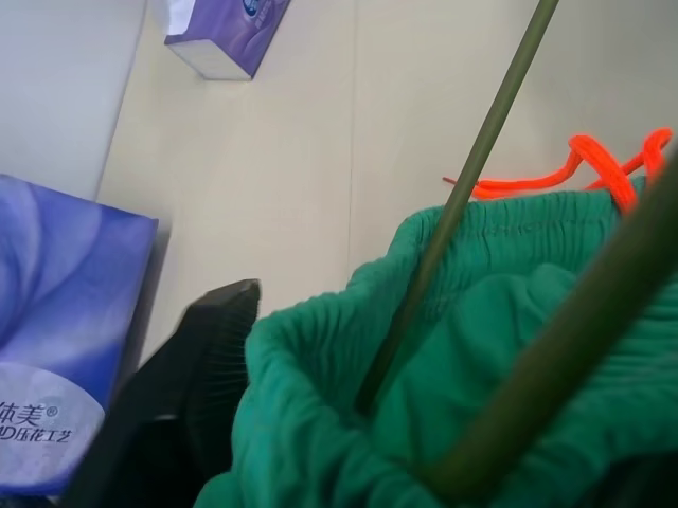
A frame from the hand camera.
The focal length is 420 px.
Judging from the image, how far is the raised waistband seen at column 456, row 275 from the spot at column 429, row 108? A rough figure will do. 23 cm.
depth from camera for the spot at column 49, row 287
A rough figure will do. 32 cm.
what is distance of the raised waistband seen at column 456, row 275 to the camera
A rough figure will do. 10 cm.
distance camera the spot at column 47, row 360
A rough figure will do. 31 cm.
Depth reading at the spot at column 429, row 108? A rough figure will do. 30 cm.
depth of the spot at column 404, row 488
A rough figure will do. 6 cm.
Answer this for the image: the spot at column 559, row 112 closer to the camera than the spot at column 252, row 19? Yes.
